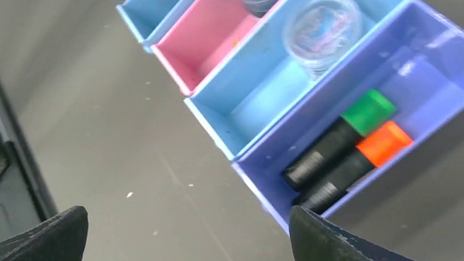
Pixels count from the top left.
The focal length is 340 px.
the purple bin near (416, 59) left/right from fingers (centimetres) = right by 18.7
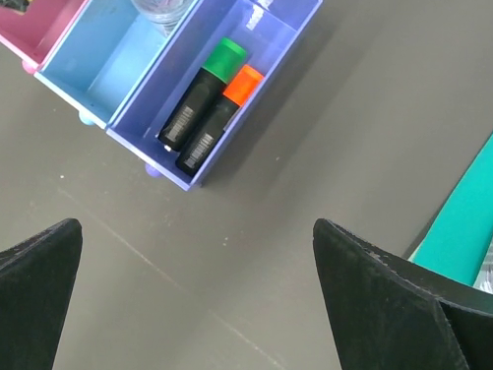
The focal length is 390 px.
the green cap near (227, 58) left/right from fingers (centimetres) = right by 2.3
